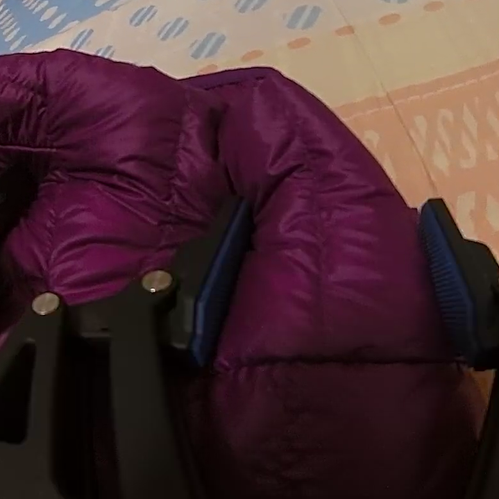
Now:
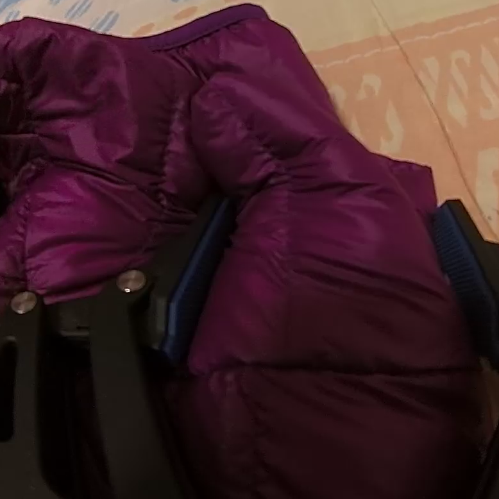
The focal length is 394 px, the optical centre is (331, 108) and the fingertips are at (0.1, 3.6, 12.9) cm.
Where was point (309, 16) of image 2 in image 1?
[318, 77]
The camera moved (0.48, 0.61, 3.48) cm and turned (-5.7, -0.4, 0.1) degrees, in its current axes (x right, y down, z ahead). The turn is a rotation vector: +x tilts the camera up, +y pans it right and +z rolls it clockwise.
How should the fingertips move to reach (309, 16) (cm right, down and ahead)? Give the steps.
Match in image 1: (318, 77)
Lens distortion: too large to triangulate
Estimated depth ~ 19.9 cm
Right of the camera = (x - centre x) * depth / focal length = (309 - 331) * 19.9 / 394 = -1.1 cm
Down from the camera = (y - centre y) * depth / focal length = (16 - 108) * 19.9 / 394 = -4.6 cm
From the fingertips = (right, down, depth) - fingertips = (-1.1, -4.6, 19.9) - (0.1, 3.6, 12.9) = (-1.2, -8.2, 7.0) cm
Between the fingers? no
